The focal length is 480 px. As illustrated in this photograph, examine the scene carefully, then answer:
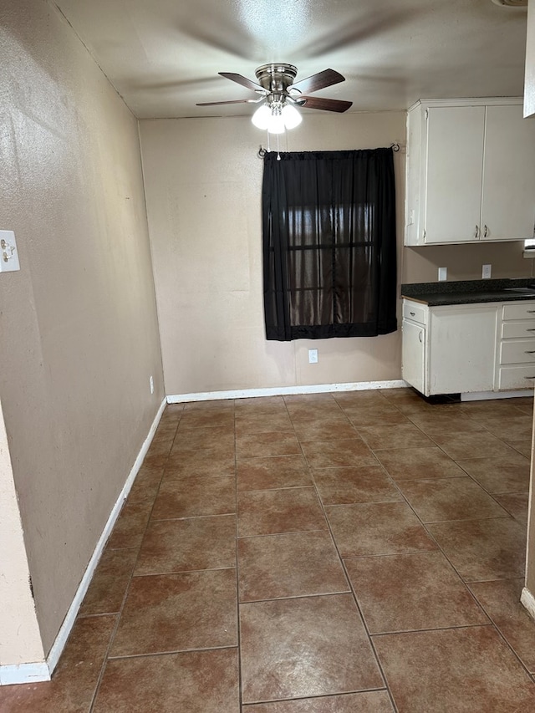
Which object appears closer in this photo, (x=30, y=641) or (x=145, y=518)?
(x=30, y=641)

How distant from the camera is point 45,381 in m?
1.69

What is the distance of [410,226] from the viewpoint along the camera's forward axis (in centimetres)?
418

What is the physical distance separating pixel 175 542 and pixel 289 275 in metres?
2.55

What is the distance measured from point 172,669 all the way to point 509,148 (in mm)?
4213

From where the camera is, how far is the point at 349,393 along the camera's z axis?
450 cm

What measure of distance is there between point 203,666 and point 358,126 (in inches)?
157

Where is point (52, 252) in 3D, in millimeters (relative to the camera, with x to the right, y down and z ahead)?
(-817, -397, 1830)

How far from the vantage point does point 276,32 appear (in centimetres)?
243

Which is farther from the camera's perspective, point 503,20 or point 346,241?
point 346,241

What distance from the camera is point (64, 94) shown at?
2102 millimetres

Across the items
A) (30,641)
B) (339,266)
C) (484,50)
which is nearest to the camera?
(30,641)

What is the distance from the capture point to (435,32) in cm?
255

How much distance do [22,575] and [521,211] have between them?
4.22 m

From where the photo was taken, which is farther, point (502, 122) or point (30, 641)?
point (502, 122)

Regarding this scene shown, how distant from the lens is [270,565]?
6.87 ft

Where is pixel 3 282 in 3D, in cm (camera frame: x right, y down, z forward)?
(-78, -22, 143)

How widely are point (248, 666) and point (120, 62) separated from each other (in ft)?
9.87

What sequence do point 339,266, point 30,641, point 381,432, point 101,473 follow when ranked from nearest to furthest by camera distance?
point 30,641, point 101,473, point 381,432, point 339,266

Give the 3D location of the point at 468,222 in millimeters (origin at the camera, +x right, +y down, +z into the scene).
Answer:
(1660, -1105, 3982)

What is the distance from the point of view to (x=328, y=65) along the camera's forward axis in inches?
116

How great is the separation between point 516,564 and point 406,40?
2692 mm

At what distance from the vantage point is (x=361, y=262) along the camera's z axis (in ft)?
13.8
